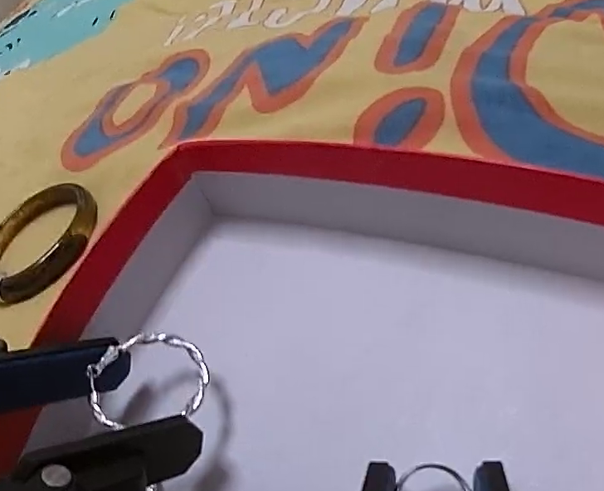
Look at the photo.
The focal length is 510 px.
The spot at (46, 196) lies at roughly 27 cm from the camera.
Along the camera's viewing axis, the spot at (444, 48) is 26 cm out.
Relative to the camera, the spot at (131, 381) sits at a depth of 17 cm.
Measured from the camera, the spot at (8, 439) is 14 cm away.
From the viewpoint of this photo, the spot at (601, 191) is 12 cm away.
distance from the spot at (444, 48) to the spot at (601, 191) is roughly 16 cm
